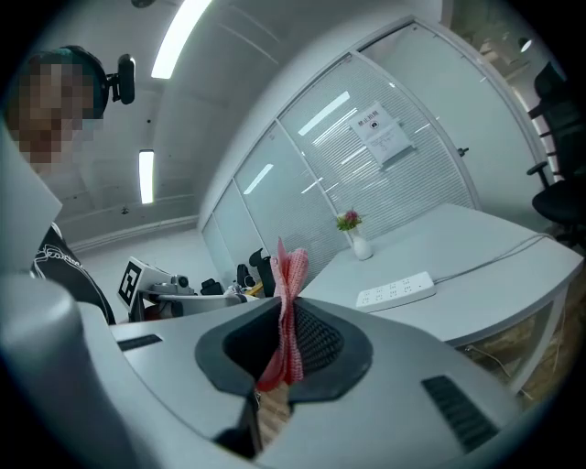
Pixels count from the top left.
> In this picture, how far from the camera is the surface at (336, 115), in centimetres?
102.6 centimetres
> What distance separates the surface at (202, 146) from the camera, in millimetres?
2344 millimetres
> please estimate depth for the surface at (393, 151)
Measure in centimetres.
85.8 centimetres
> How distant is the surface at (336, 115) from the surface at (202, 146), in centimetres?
270.0 centimetres
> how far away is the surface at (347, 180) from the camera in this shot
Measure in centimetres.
114.2 centimetres
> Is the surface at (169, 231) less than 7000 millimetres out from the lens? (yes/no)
yes
